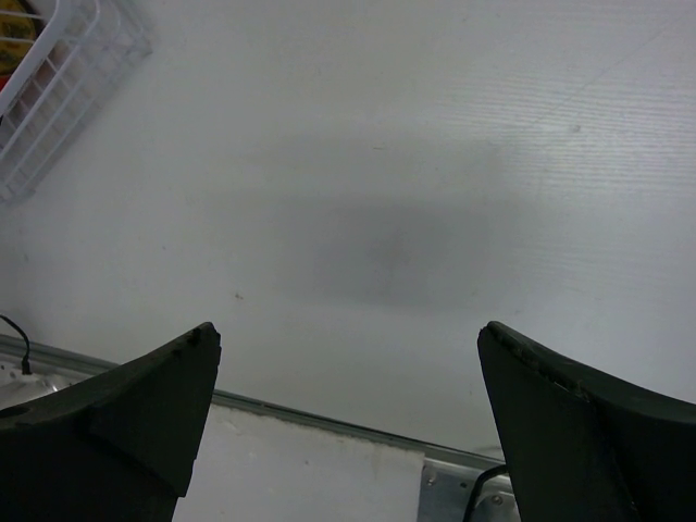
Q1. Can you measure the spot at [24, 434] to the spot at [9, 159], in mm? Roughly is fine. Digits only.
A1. 548

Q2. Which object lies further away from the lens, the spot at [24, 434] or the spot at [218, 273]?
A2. spot at [218, 273]

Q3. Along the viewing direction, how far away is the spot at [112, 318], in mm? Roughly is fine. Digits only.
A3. 494

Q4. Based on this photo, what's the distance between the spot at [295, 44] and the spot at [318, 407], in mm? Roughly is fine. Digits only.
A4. 341

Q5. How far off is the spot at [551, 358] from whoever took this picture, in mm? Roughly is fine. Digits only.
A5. 105

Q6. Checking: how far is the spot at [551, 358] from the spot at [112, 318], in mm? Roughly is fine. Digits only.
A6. 512

